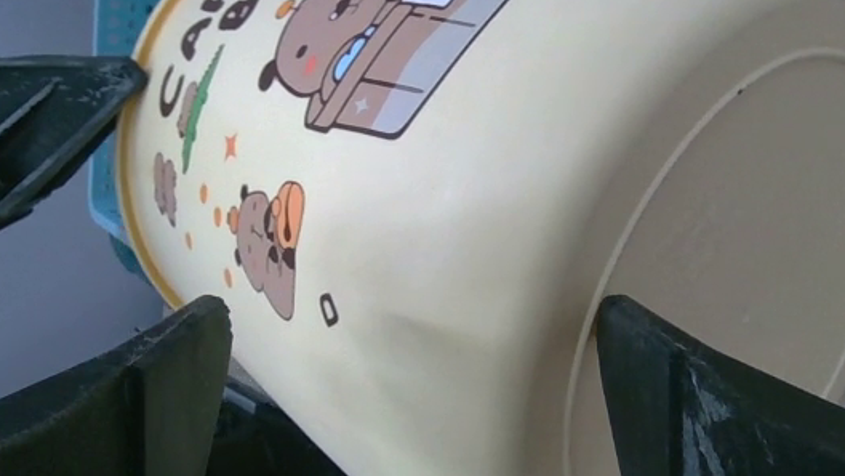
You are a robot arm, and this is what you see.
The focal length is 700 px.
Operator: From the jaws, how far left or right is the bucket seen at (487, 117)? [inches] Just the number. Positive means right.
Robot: +0.6
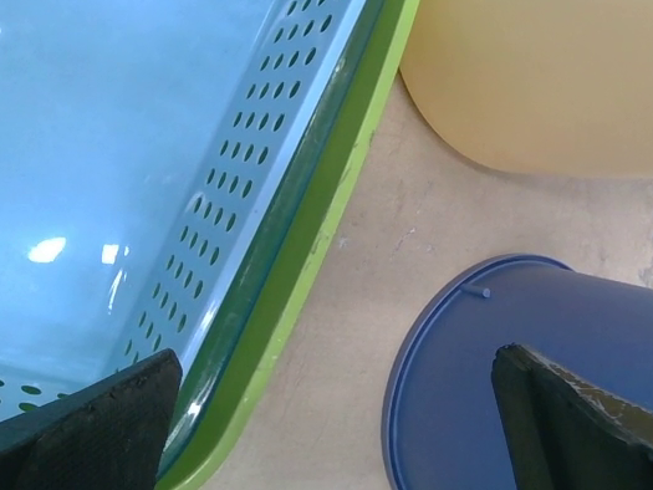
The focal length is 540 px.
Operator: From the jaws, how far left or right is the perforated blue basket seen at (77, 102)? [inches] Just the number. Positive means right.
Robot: -4.9
